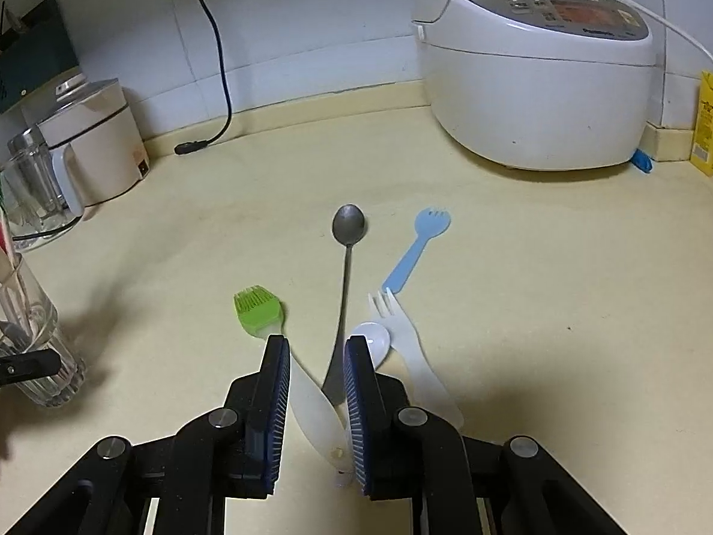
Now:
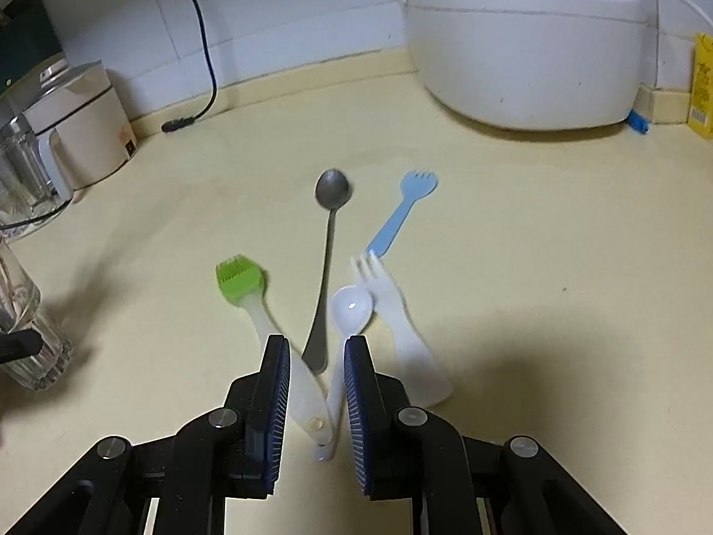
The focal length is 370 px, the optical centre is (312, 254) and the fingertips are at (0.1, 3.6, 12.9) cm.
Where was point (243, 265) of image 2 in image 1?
[262, 296]
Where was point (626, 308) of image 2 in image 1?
[629, 340]
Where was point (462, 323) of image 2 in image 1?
[474, 358]
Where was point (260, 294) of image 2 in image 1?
[279, 326]
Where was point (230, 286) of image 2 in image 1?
[249, 318]
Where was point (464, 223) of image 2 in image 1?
[476, 262]
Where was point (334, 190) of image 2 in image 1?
[350, 225]
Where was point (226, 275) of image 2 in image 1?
[245, 306]
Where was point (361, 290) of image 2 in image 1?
[378, 327]
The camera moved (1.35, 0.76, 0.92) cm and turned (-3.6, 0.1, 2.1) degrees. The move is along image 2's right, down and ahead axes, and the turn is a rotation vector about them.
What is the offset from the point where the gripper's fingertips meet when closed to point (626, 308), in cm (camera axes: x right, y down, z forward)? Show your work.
Match in image 1: (629, 340)
Lens distortion: too large to triangulate
Depth ≈ 15.4 cm
Right of the camera ≈ 18.1 cm
Down from the camera ≈ 3.1 cm
From the fingertips = (right, down, depth) − fingertips = (18.1, 3.1, 15.4) − (0.1, 3.6, 12.9) = (18.0, -0.5, 2.5) cm
If I closed now, would that point be between the fingertips? no
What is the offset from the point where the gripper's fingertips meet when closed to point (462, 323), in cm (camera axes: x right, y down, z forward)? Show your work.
Match in image 1: (474, 358)
Lens distortion: too large to triangulate
Depth ≈ 18.7 cm
Right of the camera ≈ 8.1 cm
Down from the camera ≈ 3.7 cm
From the fingertips = (right, down, depth) − fingertips = (8.1, 3.7, 18.7) − (0.1, 3.6, 12.9) = (8.0, 0.1, 5.8) cm
If I closed now, would that point be between the fingertips? no
